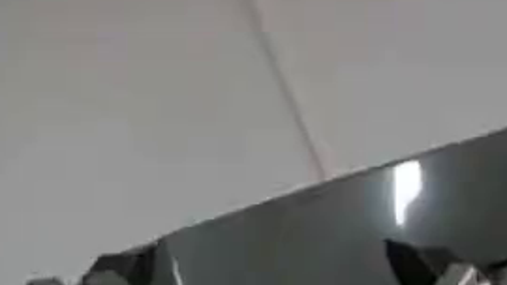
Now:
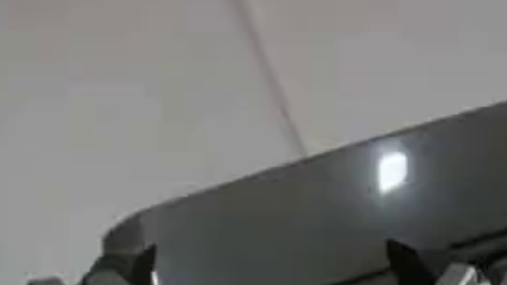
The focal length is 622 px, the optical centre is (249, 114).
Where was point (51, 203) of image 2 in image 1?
[68, 221]
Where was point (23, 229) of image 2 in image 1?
[40, 247]
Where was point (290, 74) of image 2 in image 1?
[305, 89]
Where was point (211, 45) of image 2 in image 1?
[226, 62]
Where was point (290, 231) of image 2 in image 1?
[313, 254]
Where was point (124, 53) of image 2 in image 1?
[140, 70]
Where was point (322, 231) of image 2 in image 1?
[346, 254]
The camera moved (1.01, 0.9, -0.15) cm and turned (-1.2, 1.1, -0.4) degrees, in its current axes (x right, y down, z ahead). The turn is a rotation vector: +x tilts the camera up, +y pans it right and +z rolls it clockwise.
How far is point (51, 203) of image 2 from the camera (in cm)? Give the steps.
In image 1: (68, 221)
Lens distortion: small
With the camera's turn undone = (68, 221) rotated by (1.2, -1.1, 0.4) degrees = (55, 207)
Shift in x = 55 - 51 = 4 px, too small to triangulate
Estimated depth ≈ 132.8 cm
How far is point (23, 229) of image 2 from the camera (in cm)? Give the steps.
In image 1: (40, 247)
Lens distortion: small
With the camera's turn undone = (40, 247) rotated by (1.2, -1.1, 0.4) degrees = (27, 233)
Shift in x = 27 - 23 = 4 px, too small to triangulate
Estimated depth ≈ 129.4 cm
